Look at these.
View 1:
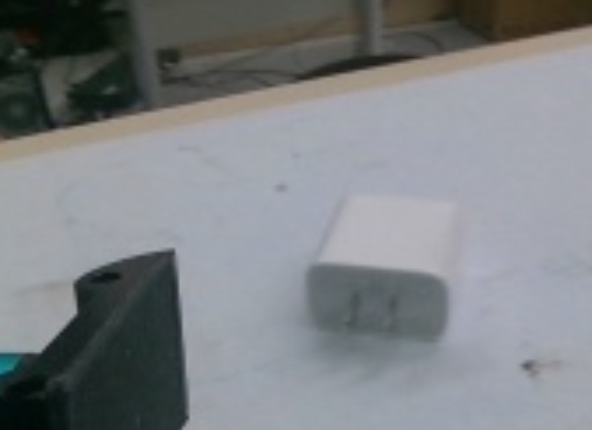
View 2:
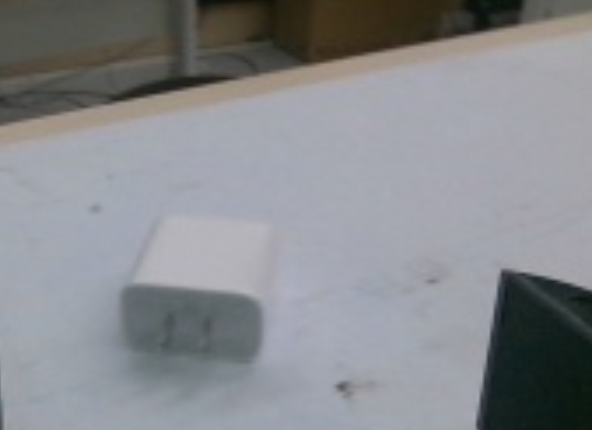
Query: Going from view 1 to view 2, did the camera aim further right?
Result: yes
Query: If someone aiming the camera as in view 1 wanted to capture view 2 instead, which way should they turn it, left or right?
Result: right
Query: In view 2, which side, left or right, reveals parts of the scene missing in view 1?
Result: right
